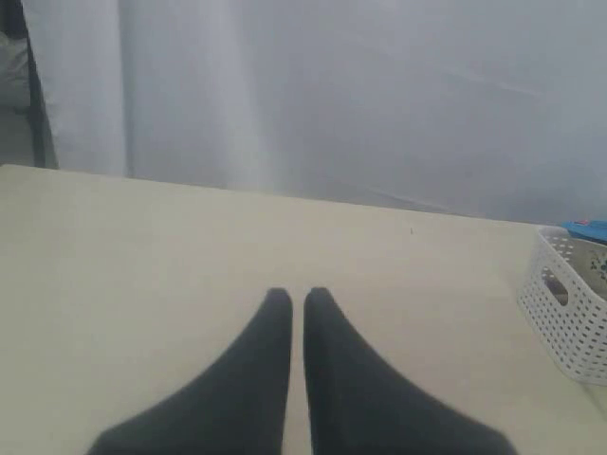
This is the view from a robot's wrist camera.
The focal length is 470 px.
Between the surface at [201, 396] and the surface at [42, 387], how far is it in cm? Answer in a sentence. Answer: A string stretched from the surface at [42, 387] to the surface at [201, 396] would measure 36.3 cm.
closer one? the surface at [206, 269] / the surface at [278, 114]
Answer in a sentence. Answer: Of the two, the surface at [206, 269] and the surface at [278, 114], the one nearest the camera is the surface at [206, 269].
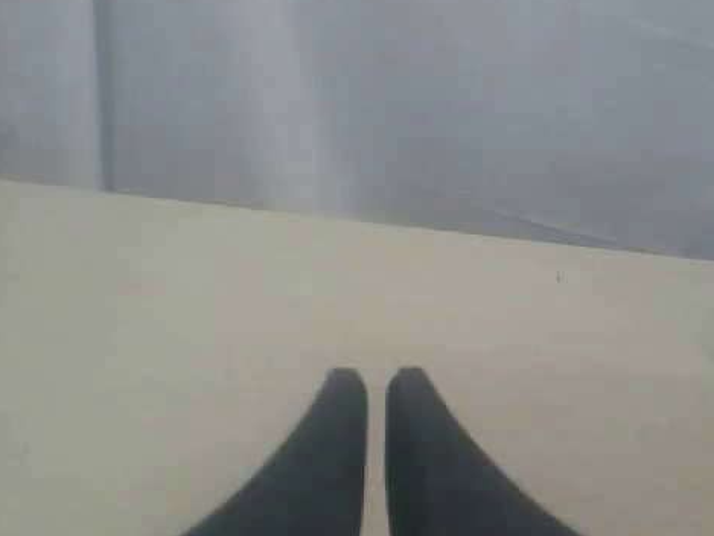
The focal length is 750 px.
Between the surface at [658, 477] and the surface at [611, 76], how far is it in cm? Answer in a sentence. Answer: A string stretched from the surface at [611, 76] to the surface at [658, 477] would measure 39.0 cm.
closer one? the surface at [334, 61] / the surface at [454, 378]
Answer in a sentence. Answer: Of the two, the surface at [334, 61] and the surface at [454, 378], the one nearest the camera is the surface at [454, 378].
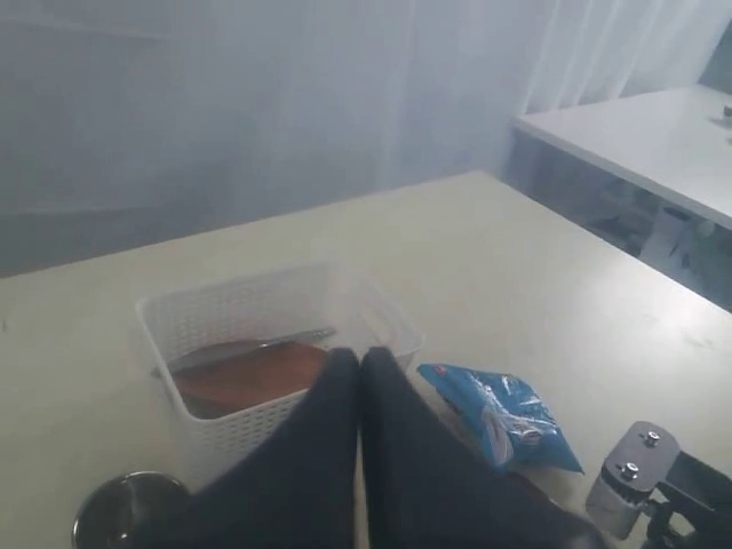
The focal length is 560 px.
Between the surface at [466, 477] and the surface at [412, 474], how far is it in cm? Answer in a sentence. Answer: A string stretched from the surface at [412, 474] to the surface at [466, 477] would measure 0.7 cm.
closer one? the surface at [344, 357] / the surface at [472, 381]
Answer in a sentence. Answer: Of the two, the surface at [344, 357] and the surface at [472, 381], the one nearest the camera is the surface at [344, 357].
